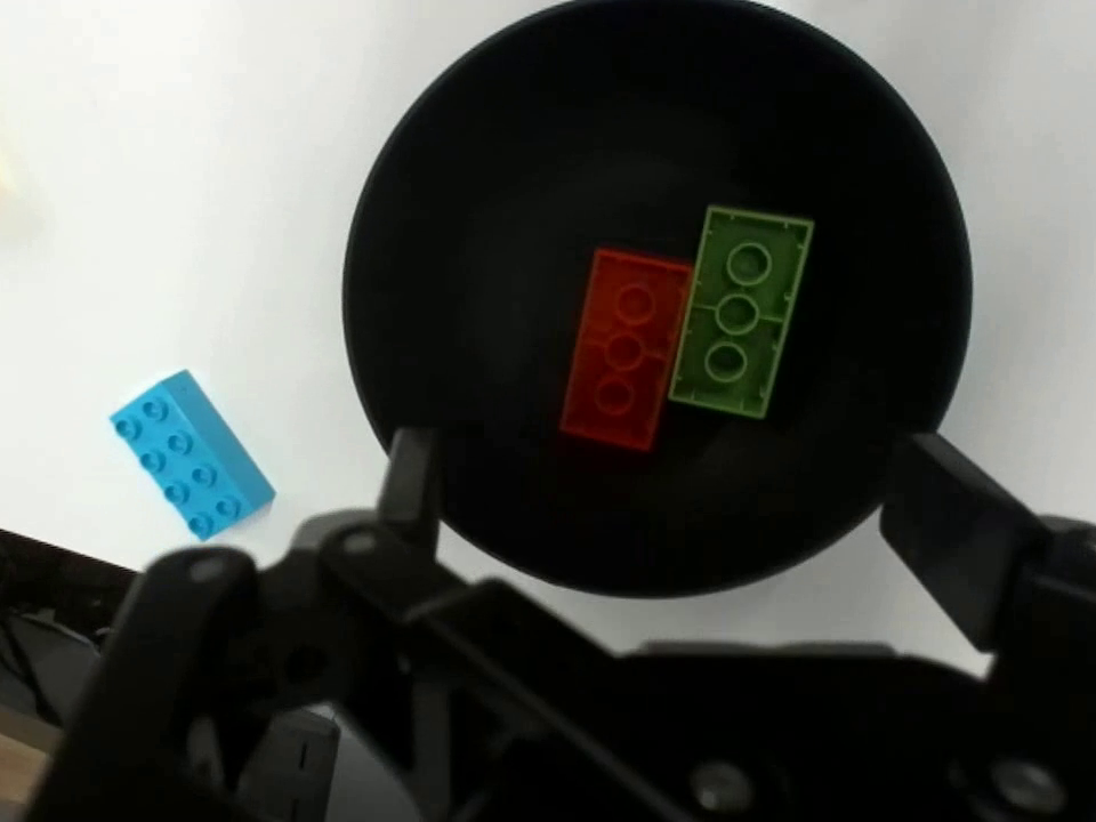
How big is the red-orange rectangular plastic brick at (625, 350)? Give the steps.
True size ≈ 6.4 cm
Opposite edges: (606, 442), (645, 256)
Apparent size = √((645 − 606)² + (442 − 256)²) = 190 px
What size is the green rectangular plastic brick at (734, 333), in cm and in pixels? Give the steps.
True size ≈ 6.3 cm
Opposite edges: (718, 409), (761, 214)
Apparent size = √((761 − 718)² + (409 − 214)²) = 200 px
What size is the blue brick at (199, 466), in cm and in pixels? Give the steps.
True size ≈ 6.2 cm
Opposite edges: (145, 391), (238, 520)
Apparent size = √((238 − 145)² + (520 − 391)²) = 159 px
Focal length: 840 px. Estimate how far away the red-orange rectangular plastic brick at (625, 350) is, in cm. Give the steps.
Distance = focal length × true size ÷ apparent size = 840 × 6.4 ÷ 190 = 28.3 cm
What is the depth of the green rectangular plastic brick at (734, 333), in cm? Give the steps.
Distance = focal length × true size ÷ apparent size = 840 × 6.3 ÷ 200 = 26.5 cm
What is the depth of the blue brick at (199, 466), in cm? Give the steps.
Distance = focal length × true size ÷ apparent size = 840 × 6.2 ÷ 159 = 32.8 cm
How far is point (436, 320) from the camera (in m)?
0.280
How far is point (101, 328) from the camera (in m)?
0.348
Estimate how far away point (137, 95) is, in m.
0.311
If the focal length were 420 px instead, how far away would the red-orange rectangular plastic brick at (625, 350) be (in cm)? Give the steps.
Distance = focal length × true size ÷ apparent size = 420 × 6.4 ÷ 190 = 14.1 cm
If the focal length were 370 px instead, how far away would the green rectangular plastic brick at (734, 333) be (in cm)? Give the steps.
Distance = focal length × true size ÷ apparent size = 370 × 6.3 ÷ 200 = 11.7 cm
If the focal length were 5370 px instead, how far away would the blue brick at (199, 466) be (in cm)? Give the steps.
Distance = focal length × true size ÷ apparent size = 5370 × 6.2 ÷ 159 = 209.4 cm
